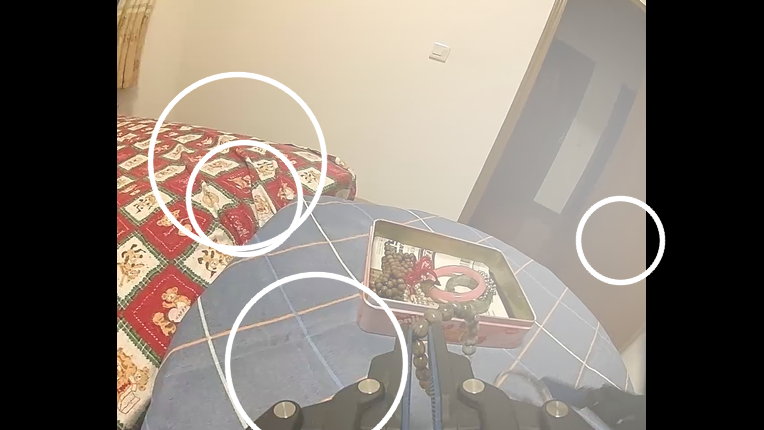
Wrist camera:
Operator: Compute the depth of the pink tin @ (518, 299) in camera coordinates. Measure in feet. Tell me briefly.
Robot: Estimated at 1.0ft.
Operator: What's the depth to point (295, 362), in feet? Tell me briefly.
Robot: Around 0.6ft.
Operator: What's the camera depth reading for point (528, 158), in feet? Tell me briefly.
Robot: Its depth is about 8.9ft.
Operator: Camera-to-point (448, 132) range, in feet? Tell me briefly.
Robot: Roughly 4.5ft from the viewpoint.
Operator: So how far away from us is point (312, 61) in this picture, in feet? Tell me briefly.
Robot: Point (312, 61) sits about 4.3ft away.
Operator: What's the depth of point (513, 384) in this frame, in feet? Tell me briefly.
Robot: Estimated at 0.7ft.
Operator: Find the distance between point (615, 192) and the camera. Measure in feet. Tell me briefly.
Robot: Around 3.9ft.
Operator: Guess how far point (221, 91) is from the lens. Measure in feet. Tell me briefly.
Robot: It's about 4.8ft away.
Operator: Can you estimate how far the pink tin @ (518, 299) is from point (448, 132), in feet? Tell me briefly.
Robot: About 3.9ft, straight-line.
